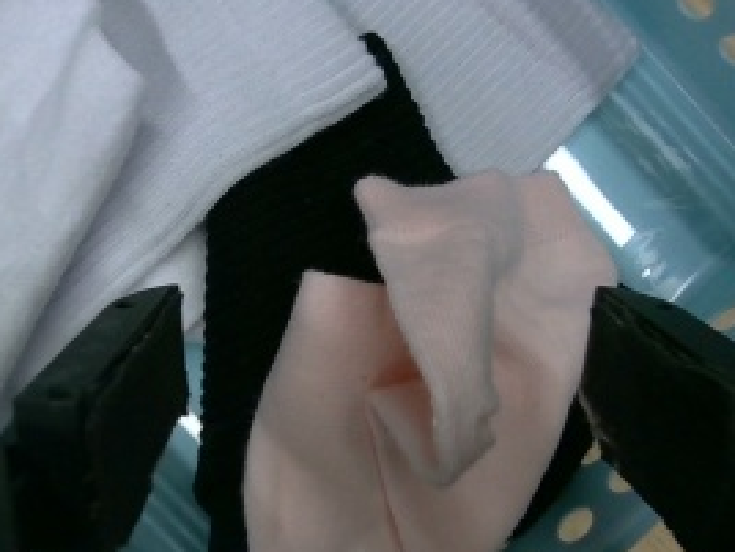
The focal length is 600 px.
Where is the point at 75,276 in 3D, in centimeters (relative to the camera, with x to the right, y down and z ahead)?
(-6.7, 0.0, 13.2)

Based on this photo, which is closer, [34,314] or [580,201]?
[34,314]

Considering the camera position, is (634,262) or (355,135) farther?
(634,262)

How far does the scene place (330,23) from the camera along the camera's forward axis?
0.445ft

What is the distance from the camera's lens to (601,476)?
0.13m

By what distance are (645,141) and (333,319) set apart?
0.10 meters

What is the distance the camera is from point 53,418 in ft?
0.21

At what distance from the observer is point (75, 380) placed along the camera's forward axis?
69 mm

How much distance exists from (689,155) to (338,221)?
0.321 ft

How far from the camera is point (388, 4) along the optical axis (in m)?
0.15

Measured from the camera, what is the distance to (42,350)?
0.430 ft

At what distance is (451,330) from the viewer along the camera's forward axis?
10.1 cm

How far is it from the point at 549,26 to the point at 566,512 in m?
0.12

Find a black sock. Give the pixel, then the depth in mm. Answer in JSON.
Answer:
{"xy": [303, 232], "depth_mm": 135}

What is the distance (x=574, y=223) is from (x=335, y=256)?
5.9cm

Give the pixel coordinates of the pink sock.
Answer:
(440, 410)

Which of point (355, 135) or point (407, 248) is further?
point (355, 135)

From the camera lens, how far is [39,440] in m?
0.07

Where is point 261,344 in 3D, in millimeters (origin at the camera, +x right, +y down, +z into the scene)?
(-24, 16, 135)
